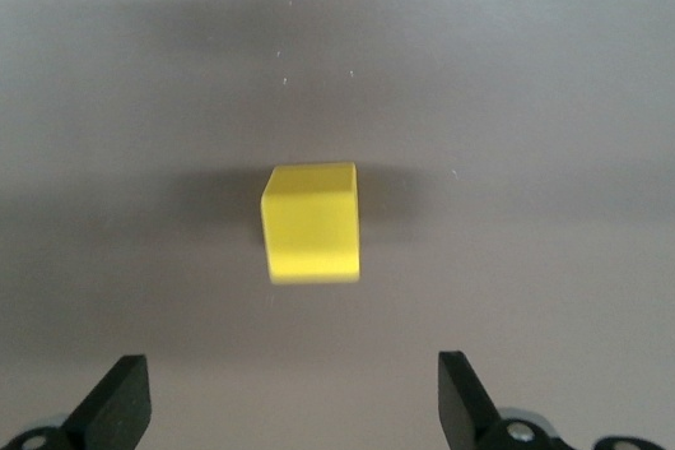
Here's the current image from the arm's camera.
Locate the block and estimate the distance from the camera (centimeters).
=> (312, 223), 26.7 cm
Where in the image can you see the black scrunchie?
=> I'd need a view that shows the black scrunchie, and this one doesn't.
